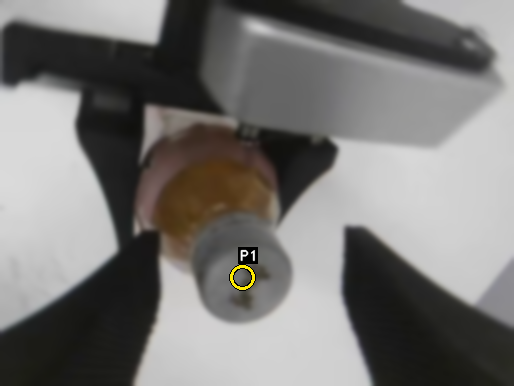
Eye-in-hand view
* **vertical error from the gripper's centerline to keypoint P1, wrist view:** 0.3 centimeters down
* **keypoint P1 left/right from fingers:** 0.4 centimeters left
